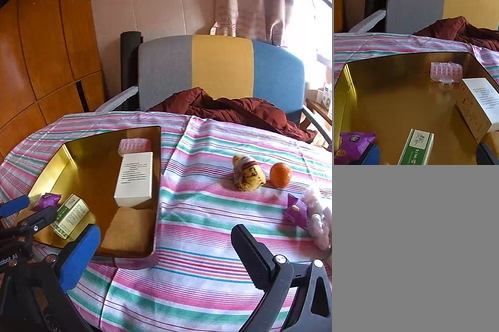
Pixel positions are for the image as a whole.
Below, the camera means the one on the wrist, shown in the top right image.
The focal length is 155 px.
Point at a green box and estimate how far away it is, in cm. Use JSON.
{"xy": [413, 156], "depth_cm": 16.9}
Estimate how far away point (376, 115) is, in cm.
25.8
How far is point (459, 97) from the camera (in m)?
0.265
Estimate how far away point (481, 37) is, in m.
0.586
